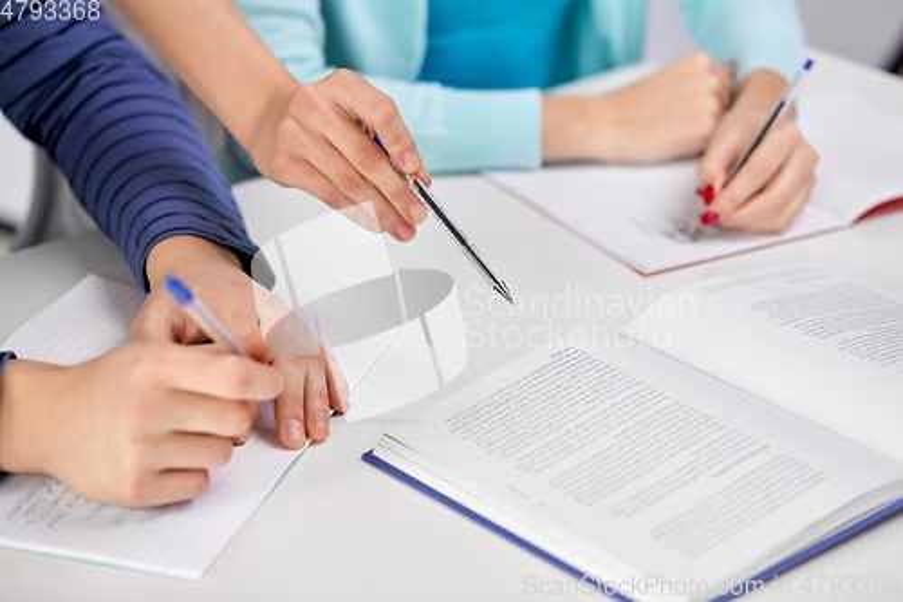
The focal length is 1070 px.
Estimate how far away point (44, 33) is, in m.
0.775
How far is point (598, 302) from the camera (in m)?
0.716
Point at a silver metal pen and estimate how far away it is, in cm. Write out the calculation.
Location: (452, 230)
Edges: (374, 136), (513, 302)
Size in the image = √((513 − 374)² + (302 − 136)²) = 217 px
Actual size ≈ 13.0 cm
Depth = focal length × actual size / size in the image = 1070 × 13.0 / 217 = 64.1 cm
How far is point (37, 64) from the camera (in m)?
0.773
